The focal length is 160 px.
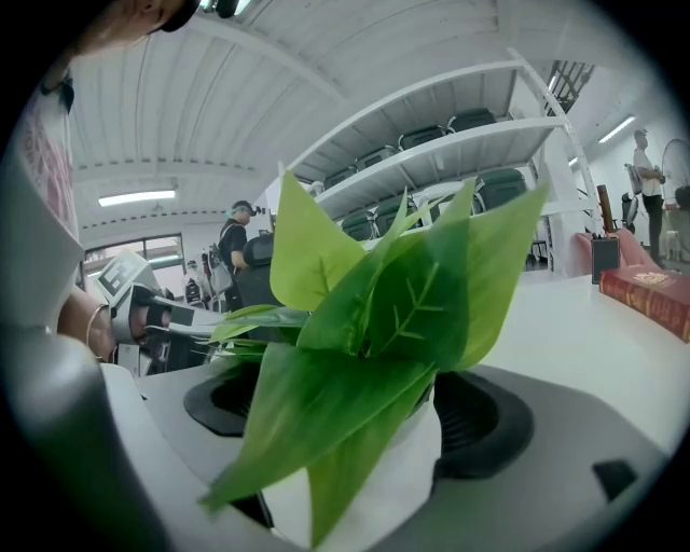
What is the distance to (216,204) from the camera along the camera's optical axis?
2924 millimetres

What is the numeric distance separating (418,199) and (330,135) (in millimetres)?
795

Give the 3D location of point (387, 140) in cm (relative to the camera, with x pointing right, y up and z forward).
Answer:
(31.7, 113.7, 110.8)

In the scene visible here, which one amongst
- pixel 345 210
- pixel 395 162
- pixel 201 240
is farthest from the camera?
pixel 201 240

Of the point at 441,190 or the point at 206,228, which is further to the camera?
the point at 206,228

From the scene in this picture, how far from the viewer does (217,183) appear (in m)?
2.272

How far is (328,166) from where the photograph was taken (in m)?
1.369

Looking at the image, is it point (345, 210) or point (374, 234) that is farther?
point (345, 210)

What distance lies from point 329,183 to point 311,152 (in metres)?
0.309

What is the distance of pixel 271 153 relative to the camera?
209.2cm

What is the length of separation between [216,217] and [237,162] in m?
2.168

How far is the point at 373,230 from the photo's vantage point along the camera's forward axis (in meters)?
1.119

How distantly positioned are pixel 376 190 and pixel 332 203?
1.215ft

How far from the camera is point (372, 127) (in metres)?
0.944

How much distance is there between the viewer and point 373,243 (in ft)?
3.096

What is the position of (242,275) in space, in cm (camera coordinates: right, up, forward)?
(-58.9, 1.0, 80.3)

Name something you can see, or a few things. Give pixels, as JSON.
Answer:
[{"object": "green leafy potted plant", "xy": [377, 314]}]

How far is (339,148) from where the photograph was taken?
113.0 centimetres
